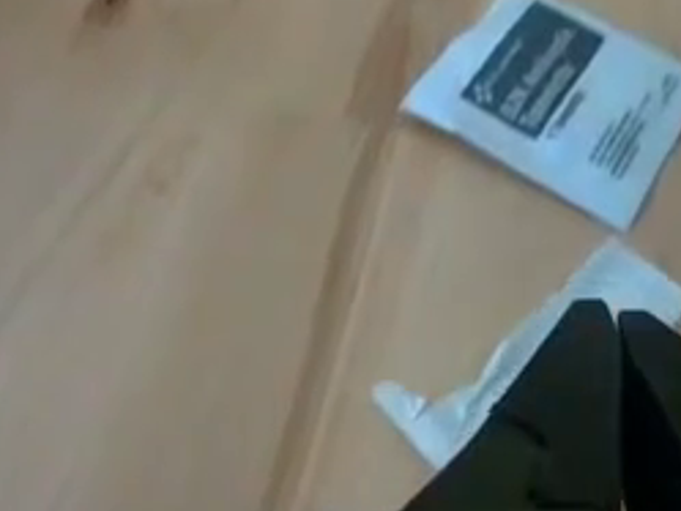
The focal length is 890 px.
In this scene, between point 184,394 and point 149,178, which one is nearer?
point 184,394

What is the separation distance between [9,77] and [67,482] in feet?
0.30

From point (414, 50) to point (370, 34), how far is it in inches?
0.44

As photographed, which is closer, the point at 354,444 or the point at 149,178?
the point at 354,444

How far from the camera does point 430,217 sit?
0.18 m

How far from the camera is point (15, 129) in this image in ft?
0.66

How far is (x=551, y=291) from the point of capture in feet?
0.57

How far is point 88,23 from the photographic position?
0.21m

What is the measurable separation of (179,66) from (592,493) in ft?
0.54

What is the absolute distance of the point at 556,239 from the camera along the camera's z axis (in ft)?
0.59

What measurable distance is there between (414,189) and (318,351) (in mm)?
40

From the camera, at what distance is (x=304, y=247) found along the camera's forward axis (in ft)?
0.60

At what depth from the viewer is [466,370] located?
0.17 meters

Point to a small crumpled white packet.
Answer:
[523,348]

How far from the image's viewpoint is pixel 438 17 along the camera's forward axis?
0.21 m

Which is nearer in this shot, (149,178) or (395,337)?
(395,337)

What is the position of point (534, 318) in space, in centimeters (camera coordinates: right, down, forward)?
(3.8, 1.2, 17.2)

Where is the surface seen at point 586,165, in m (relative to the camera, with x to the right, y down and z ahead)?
(0.054, -0.020, 0.187)
